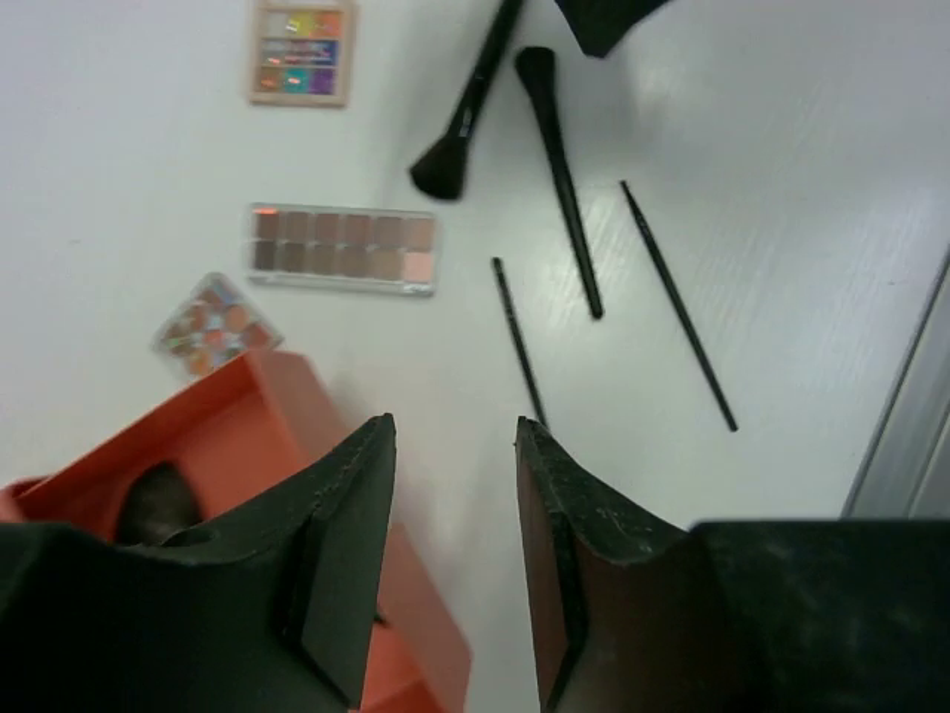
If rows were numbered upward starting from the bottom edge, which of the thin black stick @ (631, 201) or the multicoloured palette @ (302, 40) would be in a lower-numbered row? The thin black stick
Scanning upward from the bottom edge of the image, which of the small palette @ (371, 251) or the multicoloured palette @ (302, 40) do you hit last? The multicoloured palette
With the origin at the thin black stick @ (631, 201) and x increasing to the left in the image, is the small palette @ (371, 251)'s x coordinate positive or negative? Positive
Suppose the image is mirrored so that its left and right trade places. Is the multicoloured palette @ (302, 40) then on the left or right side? Right
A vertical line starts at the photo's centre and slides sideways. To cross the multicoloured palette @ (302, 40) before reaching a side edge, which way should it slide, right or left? Left
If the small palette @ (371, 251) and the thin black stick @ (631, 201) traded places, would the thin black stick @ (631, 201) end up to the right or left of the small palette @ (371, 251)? Left
